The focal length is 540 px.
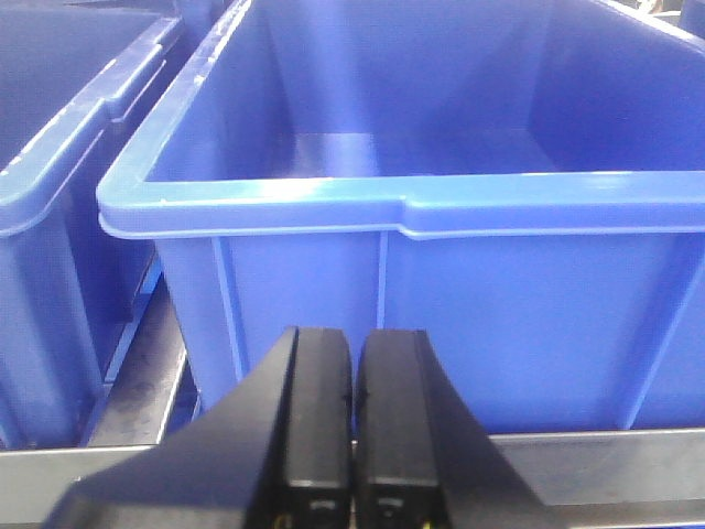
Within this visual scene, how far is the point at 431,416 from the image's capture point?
88 mm

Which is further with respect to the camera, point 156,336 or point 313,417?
point 156,336

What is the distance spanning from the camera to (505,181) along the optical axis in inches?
8.36

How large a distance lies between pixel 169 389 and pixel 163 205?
0.162 m

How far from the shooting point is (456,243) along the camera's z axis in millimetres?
220

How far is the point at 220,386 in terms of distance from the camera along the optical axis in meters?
0.271

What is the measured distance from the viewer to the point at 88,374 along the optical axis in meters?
0.307

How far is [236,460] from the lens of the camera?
0.228ft

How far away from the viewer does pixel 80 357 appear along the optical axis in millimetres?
296

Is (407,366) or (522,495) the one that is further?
(407,366)

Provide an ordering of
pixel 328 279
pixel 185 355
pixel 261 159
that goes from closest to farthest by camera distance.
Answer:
pixel 328 279 → pixel 185 355 → pixel 261 159

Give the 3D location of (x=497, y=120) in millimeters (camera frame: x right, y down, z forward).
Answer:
(191, -145, 661)

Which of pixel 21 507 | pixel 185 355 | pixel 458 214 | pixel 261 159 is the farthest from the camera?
pixel 261 159

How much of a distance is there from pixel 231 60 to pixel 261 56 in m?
0.152

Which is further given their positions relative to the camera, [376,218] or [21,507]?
[21,507]

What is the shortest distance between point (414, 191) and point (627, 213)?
0.079 m

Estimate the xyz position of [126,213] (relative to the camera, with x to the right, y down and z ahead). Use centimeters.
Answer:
(-7.9, -1.0, 20.2)

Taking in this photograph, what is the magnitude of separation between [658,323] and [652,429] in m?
0.084

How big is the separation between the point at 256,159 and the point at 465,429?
41.2 centimetres

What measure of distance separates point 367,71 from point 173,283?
47.0 centimetres

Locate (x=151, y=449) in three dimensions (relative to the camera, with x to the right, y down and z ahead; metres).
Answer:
(-0.025, 0.028, 0.074)

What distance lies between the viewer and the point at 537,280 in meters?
0.234

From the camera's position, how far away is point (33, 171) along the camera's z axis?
9.10 inches
